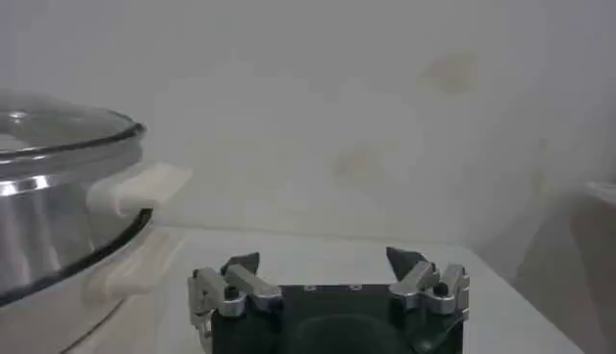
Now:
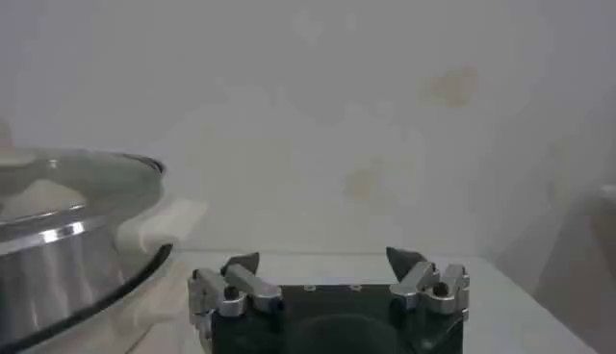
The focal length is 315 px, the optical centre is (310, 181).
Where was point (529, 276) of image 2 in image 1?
[509, 267]
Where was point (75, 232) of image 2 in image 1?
[38, 186]
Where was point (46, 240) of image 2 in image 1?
[4, 192]
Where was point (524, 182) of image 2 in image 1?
[512, 173]
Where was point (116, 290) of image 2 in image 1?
[86, 256]
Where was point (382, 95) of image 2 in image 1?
[379, 75]
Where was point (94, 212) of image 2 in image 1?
[60, 165]
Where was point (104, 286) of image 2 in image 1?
[71, 251]
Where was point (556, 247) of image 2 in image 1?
[537, 240]
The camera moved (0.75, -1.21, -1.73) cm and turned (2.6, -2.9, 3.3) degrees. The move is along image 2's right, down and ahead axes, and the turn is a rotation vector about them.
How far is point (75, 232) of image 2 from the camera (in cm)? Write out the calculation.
Match in image 1: (38, 186)
Lens distortion: small
Without the rotation = (38, 186) rotated by (-2.6, 2.9, -3.3) degrees = (65, 214)
Disparity in y = 214 - 232 = -18 px
Pixels from centre = 214 - 181 = 33 px
Depth = (focal length · move down - pixels from centre · move ahead) / disparity = (315 · (-1.21) - 33 · (-1.73)) / (-18) = (-381.15 - (-57.09)) / (-18) = -324.06 / (-18) = 18.0 cm
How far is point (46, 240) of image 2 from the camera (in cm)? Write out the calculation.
Match in image 1: (4, 192)
Lens distortion: small
Without the rotation = (4, 192) rotated by (-2.6, 2.9, -3.3) degrees = (34, 222)
Disparity in y = 222 - 240 = -18 px
Pixels from centre = 222 - 181 = 41 px
Depth = (focal length · move down - pixels from centre · move ahead) / disparity = (315 · (-1.21) - 41 · (-1.73)) / (-18) = (-381.15 - (-70.93)) / (-18) = -310.22 / (-18) = 17.2 cm
